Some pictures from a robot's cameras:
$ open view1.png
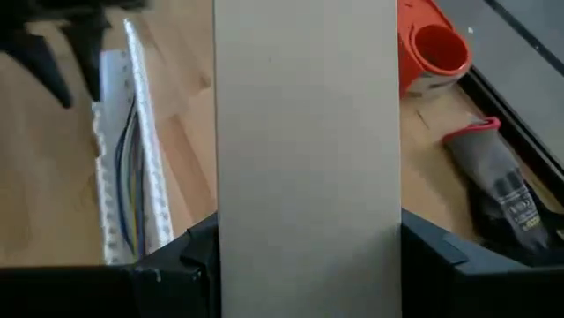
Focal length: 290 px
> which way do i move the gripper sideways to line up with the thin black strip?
right
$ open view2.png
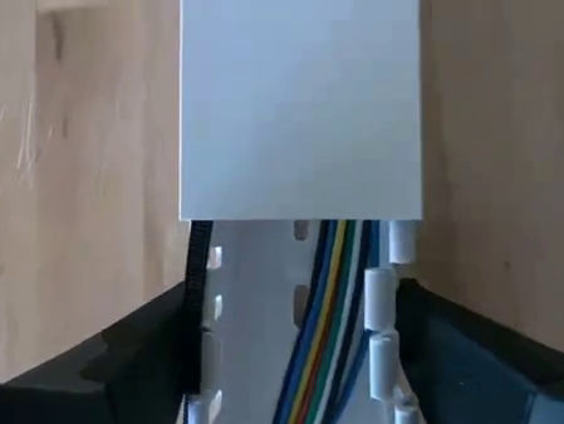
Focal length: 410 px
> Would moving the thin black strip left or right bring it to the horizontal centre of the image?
right
